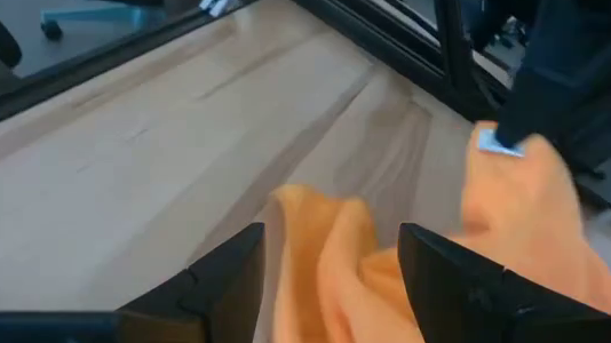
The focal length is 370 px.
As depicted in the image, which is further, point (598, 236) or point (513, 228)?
point (598, 236)

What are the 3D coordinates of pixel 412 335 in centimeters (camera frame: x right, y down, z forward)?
(5.5, 8.5, 19.2)

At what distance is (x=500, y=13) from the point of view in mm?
708

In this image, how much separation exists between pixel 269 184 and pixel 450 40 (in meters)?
0.248

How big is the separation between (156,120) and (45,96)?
0.063 m

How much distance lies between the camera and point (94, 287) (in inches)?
6.62

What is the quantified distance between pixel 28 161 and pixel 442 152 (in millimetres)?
313

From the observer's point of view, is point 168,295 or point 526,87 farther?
point 526,87

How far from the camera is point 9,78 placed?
8.37 inches

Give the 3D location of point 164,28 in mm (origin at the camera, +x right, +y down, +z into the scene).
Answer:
(-115, -117, 298)

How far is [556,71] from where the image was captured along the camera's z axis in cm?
16.7

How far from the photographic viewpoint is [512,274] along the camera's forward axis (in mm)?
72

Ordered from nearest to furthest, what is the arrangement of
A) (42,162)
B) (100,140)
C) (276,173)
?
(42,162) → (100,140) → (276,173)

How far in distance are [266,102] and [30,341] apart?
0.877 feet

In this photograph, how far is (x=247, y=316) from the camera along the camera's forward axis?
8.3 cm

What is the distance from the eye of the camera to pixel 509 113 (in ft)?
0.586

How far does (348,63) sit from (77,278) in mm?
302

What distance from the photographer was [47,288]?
0.160 meters

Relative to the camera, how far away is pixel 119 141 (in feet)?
0.718

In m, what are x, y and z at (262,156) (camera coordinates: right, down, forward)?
(-0.030, -0.011, 0.257)

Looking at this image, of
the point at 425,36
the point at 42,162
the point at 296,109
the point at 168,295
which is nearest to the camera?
the point at 168,295

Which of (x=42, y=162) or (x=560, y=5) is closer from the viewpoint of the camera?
(x=560, y=5)

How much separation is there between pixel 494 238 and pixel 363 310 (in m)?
0.076
